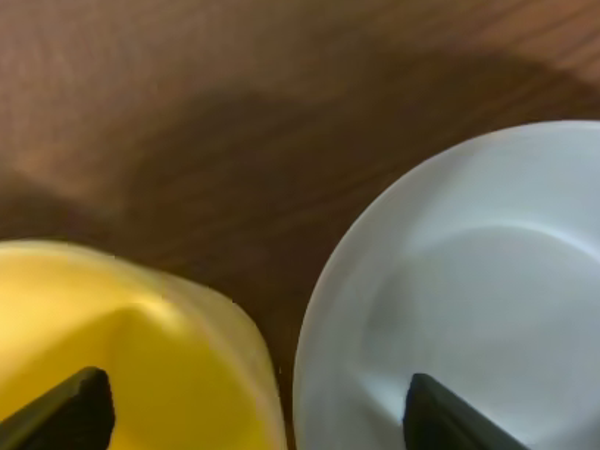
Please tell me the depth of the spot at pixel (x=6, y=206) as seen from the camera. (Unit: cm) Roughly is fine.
It's 16 centimeters away.

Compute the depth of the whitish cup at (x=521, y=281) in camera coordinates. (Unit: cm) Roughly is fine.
Roughly 15 centimeters.

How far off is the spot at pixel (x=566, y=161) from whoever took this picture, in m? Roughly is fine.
I'd estimate 0.12 meters.

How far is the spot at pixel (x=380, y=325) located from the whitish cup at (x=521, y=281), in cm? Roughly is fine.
Best guess: 4 centimeters.

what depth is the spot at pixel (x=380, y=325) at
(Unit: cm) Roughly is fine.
Its depth is about 15 centimeters.

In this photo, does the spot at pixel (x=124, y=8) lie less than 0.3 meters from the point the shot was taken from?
Yes.

